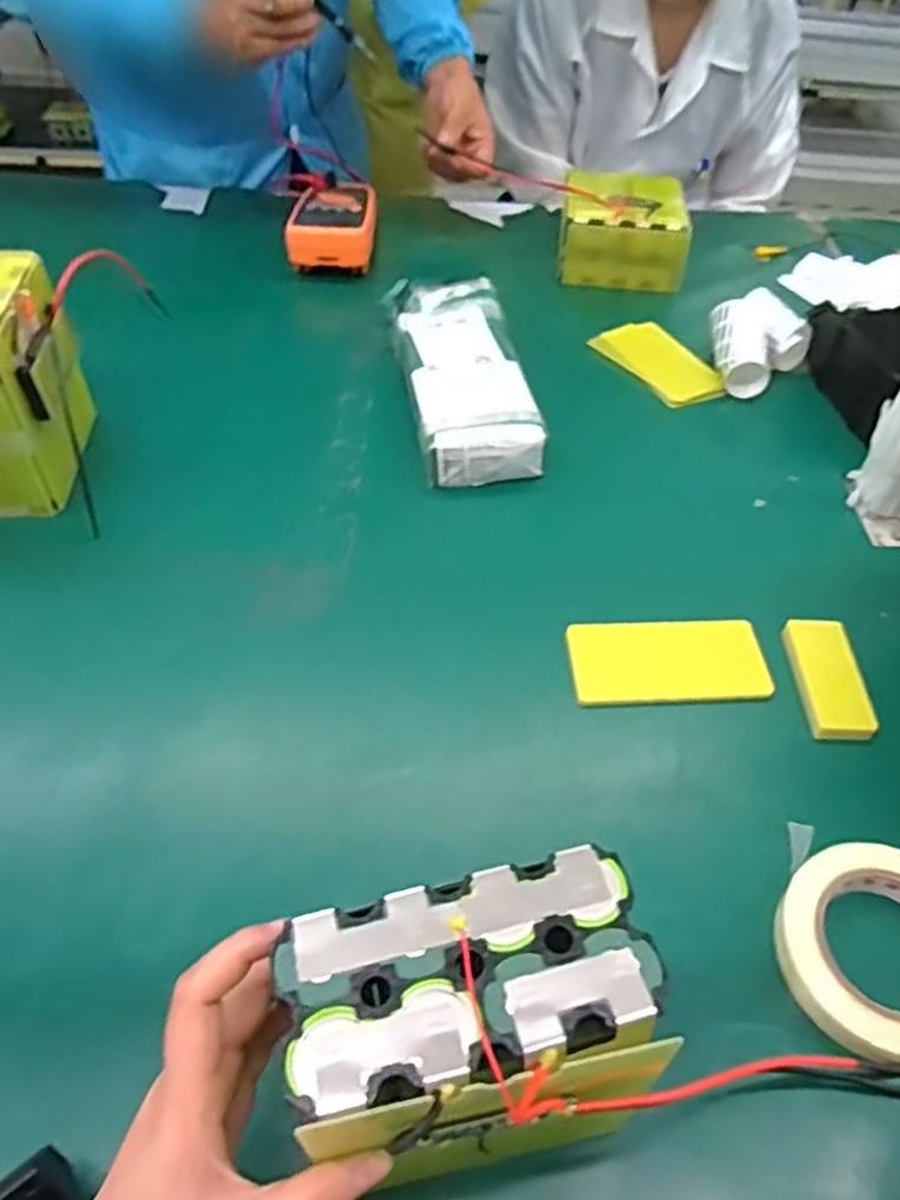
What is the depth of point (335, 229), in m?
0.94
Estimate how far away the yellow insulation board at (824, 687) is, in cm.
58.1
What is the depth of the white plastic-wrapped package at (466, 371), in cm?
77.8
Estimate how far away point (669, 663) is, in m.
0.59
